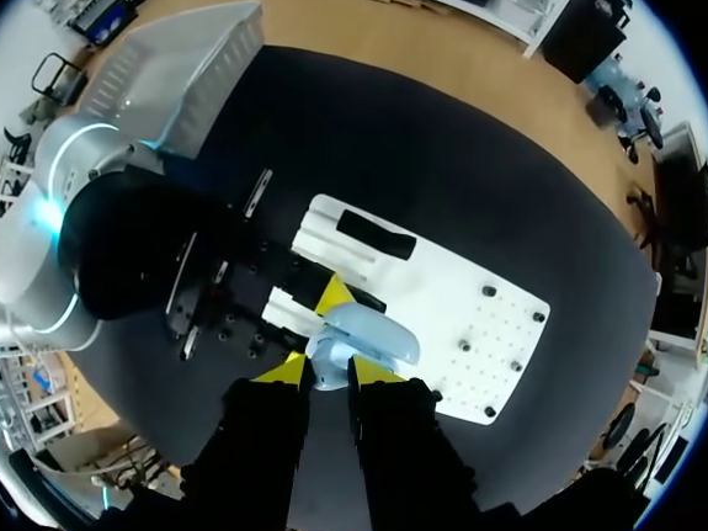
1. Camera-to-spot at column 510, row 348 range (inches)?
It's about 9.6in away.
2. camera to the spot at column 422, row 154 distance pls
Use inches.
9.9in.
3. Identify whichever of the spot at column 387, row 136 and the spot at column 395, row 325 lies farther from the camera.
The spot at column 387, row 136, I'd say.
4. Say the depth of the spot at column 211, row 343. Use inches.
It's about 10.0in away.
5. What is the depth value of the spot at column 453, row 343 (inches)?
9.7in from the camera.
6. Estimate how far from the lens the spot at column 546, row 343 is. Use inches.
That's 9.8in.
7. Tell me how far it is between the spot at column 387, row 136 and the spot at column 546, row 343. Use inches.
About 12.1in apart.
